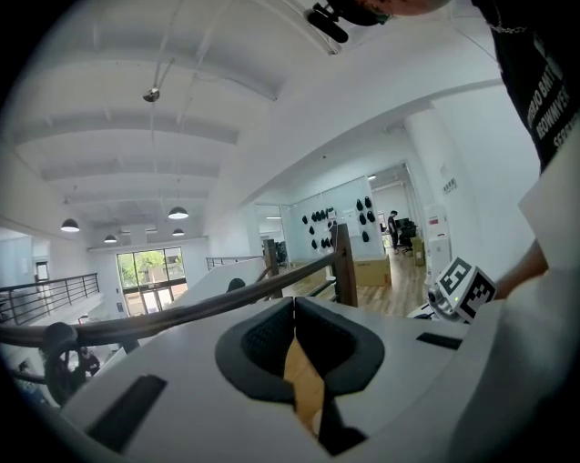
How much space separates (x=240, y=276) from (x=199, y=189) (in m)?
4.02

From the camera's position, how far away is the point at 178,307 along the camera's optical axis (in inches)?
15.81

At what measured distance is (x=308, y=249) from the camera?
161.67 inches

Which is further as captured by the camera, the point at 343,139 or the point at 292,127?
the point at 292,127

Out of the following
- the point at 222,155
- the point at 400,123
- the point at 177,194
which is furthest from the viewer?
the point at 177,194

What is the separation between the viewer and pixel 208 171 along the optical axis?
11.851 feet

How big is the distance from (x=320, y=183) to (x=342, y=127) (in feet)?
8.16

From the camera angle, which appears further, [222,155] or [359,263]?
[222,155]

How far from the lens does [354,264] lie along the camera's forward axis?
8.754 ft

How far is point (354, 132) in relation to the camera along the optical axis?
1139mm

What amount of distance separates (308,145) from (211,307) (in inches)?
69.03

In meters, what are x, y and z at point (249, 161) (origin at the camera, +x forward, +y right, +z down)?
(2.451, -0.800, -1.366)

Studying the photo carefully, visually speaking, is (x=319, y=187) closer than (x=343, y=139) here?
No

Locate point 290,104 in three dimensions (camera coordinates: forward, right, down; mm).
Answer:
(1581, -7, -1868)

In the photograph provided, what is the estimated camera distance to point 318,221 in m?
3.78

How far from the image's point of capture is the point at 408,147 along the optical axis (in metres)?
2.03

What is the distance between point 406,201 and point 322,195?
3.84 metres

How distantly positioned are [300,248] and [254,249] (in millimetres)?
1581

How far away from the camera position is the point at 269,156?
200.1 centimetres

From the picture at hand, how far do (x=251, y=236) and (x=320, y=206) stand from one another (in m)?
2.00

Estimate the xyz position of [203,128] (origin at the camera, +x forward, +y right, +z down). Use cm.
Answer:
(221.8, -183.1, -216.8)

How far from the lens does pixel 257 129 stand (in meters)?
2.20

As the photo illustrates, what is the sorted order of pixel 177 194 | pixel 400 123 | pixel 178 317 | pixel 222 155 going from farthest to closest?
pixel 177 194 → pixel 222 155 → pixel 400 123 → pixel 178 317
